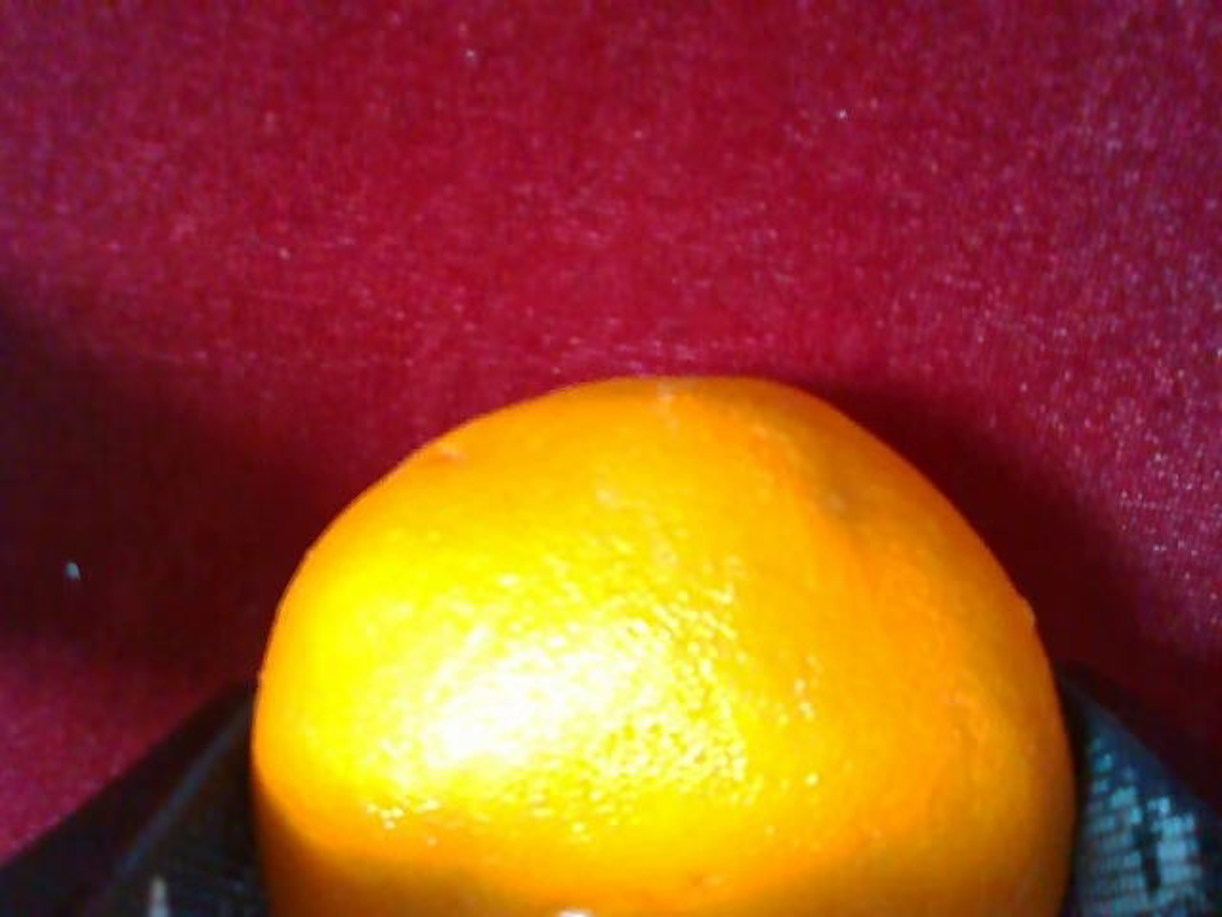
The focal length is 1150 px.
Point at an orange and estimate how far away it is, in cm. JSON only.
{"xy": [659, 650], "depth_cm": 8.6}
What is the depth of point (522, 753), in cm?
8.6
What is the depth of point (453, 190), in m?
0.132
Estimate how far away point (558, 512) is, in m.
0.091
